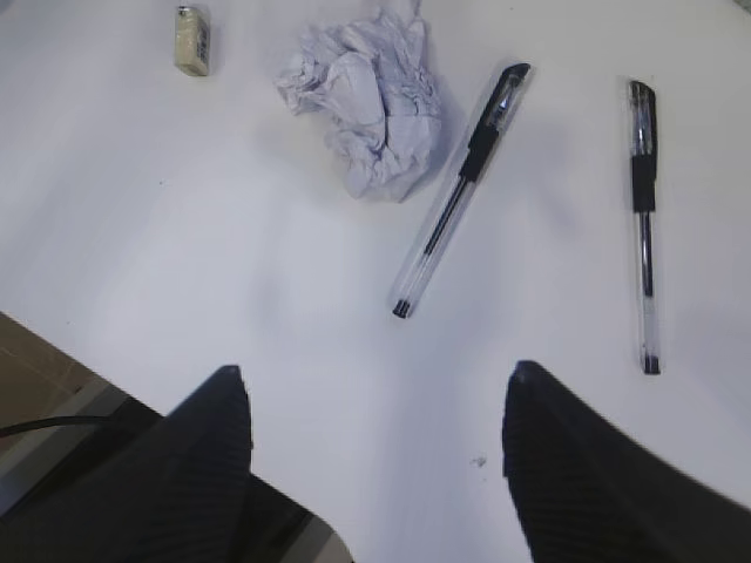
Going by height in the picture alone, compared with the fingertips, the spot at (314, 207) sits higher.
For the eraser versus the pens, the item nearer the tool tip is the pens.
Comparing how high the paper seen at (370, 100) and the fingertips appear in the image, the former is higher.
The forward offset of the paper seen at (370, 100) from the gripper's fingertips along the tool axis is 189 millimeters.
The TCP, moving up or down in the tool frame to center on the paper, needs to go 27 millimeters up.
